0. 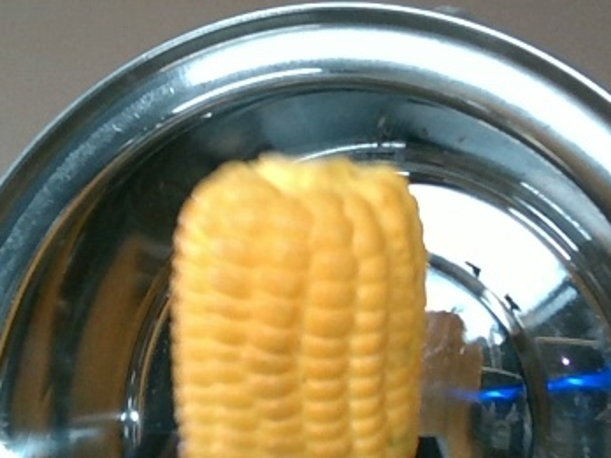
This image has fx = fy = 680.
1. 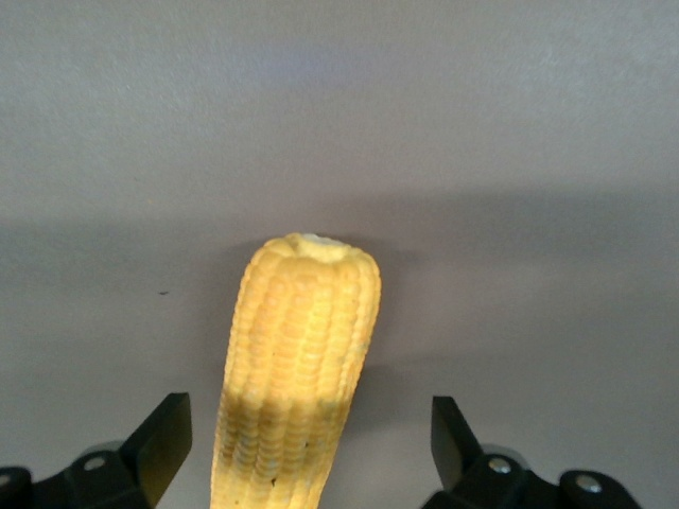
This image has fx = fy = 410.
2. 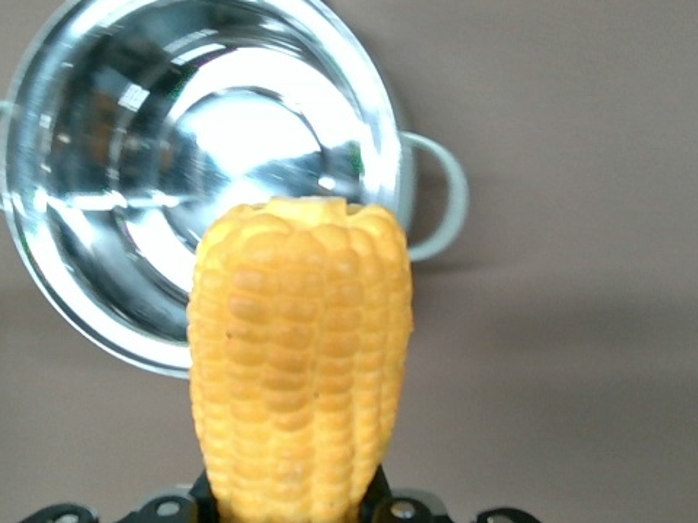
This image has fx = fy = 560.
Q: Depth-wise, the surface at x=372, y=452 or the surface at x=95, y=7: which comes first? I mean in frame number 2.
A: the surface at x=372, y=452
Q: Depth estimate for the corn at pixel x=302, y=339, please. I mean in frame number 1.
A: ~5.2 inches
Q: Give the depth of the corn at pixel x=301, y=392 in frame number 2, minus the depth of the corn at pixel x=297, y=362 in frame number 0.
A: -1.1 inches
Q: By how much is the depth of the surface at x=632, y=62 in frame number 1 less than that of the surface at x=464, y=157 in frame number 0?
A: 2.6 inches
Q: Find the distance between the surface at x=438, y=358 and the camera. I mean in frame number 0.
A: ~10.4 inches
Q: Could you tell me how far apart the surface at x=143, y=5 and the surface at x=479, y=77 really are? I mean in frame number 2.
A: ~9.4 inches
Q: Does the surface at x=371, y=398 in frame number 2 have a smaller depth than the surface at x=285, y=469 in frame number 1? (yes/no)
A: yes
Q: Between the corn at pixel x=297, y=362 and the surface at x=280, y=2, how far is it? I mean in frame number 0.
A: ~10.8 inches
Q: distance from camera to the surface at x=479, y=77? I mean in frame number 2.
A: ~16.6 inches
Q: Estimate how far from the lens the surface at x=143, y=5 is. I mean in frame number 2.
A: ~12.6 inches
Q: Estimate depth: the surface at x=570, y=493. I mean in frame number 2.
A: ~17.4 inches
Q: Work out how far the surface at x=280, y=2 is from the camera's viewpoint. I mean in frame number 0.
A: ~14.3 inches
